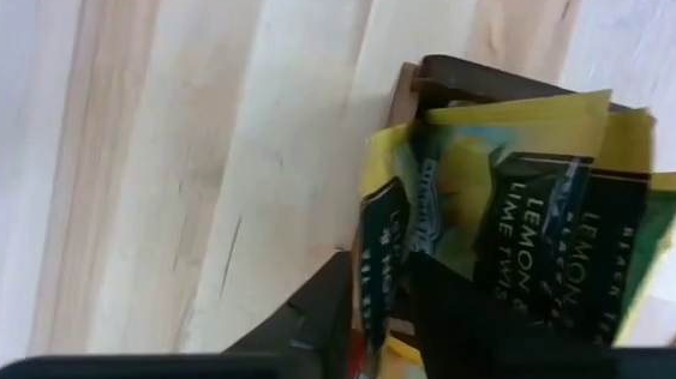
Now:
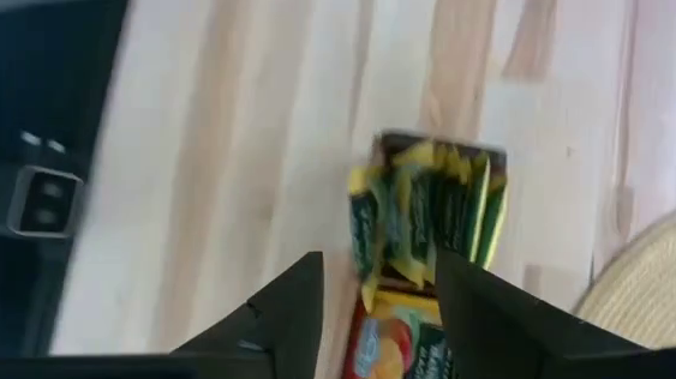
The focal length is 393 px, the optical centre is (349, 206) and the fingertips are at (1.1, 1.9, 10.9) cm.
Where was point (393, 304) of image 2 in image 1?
[407, 361]
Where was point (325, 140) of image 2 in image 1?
[314, 63]
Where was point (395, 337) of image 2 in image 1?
out of view
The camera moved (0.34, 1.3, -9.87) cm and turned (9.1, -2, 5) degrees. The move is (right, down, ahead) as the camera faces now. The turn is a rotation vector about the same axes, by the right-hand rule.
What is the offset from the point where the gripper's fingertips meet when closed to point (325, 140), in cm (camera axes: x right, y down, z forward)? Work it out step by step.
Same point in image 1: (314, 63)
Lens distortion: small
With the camera's turn undone = (314, 63) rotated by (-9.1, 2, -5) degrees = (320, 133)
Shift in y = 133 - 140 = -7 px, too small to triangulate
Estimated depth ~ 27.7 cm
Right of the camera = (x - centre x) * depth / focal length = (325 - 349) * 27.7 / 393 = -1.7 cm
Down from the camera = (y - centre y) * depth / focal length = (140 - 206) * 27.7 / 393 = -4.7 cm
From the fingertips = (right, down, depth) - fingertips = (-1.7, -4.7, 27.7) - (1.1, 1.9, 10.9) = (-2.8, -6.6, 16.8) cm
Between the fingers? no
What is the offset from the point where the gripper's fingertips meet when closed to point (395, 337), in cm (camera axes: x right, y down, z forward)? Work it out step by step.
Same point in image 1: out of view, so can't triangulate
Estimated depth ~ 19.3 cm
Right of the camera = (x - centre x) * depth / focal length = (395 - 349) * 19.3 / 393 = 2.3 cm
Down from the camera = (y - centre y) * depth / focal length = (337 - 206) * 19.3 / 393 = 6.4 cm
From the fingertips = (right, down, depth) - fingertips = (2.3, 6.4, 19.3) - (1.1, 1.9, 10.9) = (1.2, 4.5, 8.4) cm
Between the fingers? no
